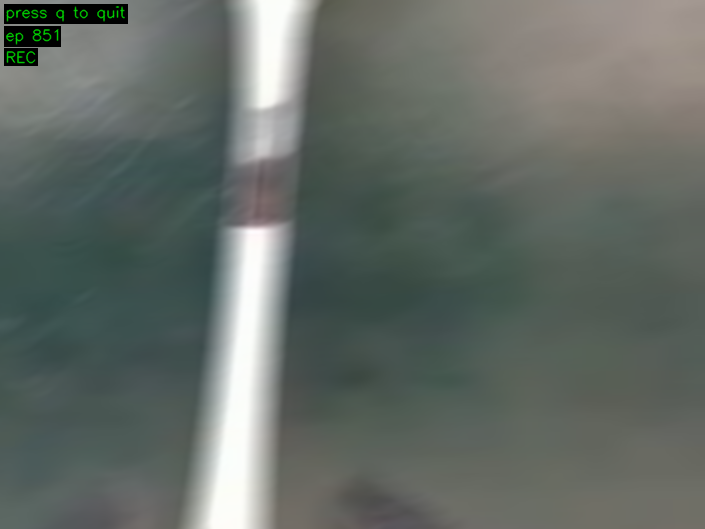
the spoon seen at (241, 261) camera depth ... 13 cm.
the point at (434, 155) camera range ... 13 cm.
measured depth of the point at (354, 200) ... 13 cm.
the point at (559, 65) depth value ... 13 cm.
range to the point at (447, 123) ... 13 cm.
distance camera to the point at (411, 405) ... 14 cm.
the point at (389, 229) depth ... 13 cm.
